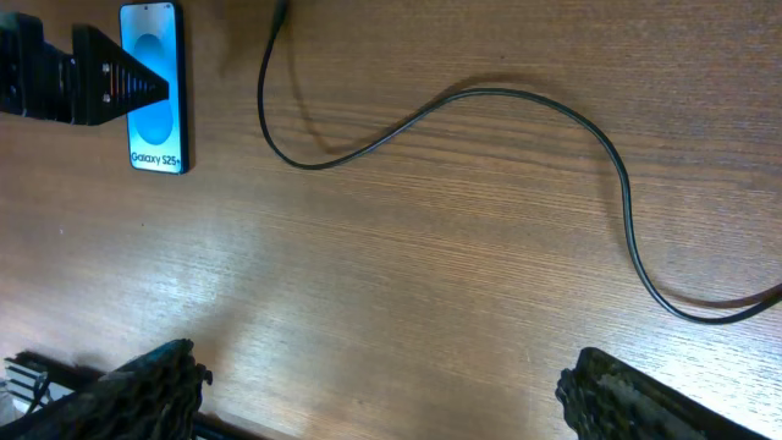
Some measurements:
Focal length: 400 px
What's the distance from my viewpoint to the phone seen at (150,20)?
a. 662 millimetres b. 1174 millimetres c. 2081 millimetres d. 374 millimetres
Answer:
d
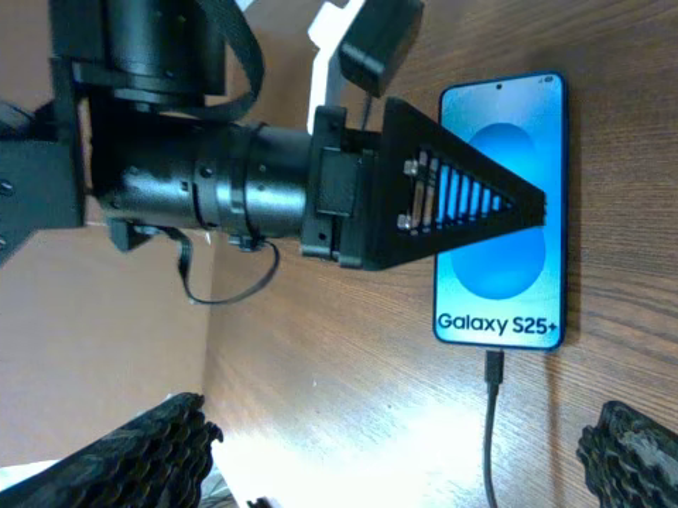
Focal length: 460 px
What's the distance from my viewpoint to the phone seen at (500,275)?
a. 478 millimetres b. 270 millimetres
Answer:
b
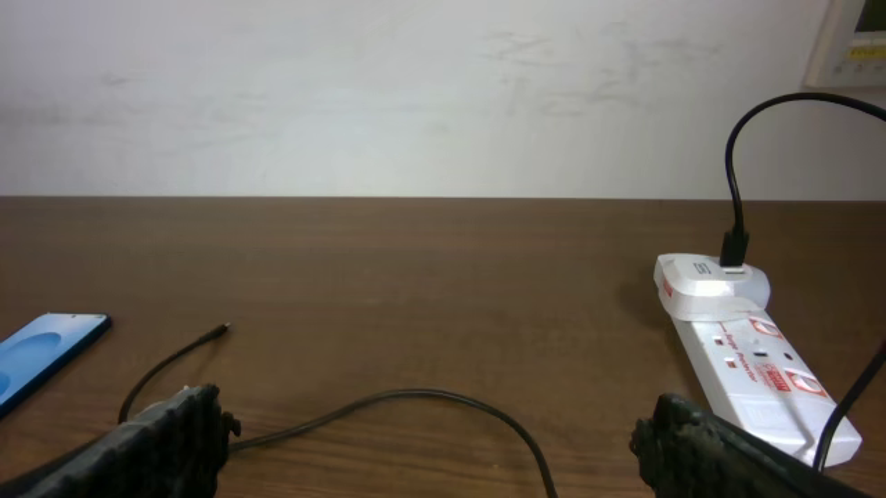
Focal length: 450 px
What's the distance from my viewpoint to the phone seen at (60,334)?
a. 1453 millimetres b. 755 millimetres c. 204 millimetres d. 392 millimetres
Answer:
d
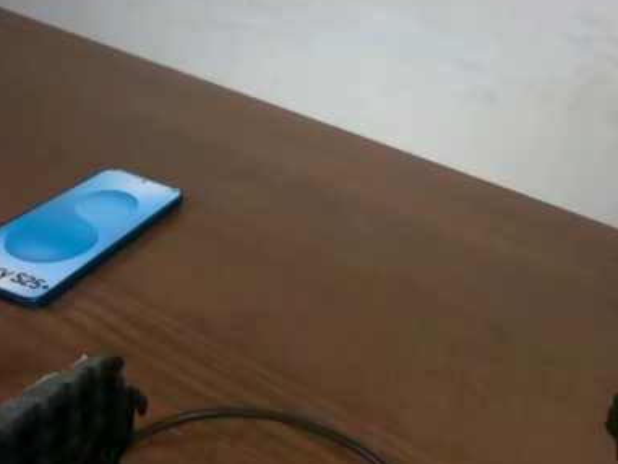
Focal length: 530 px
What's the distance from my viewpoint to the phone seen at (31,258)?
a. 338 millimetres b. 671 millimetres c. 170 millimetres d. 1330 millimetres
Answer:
a
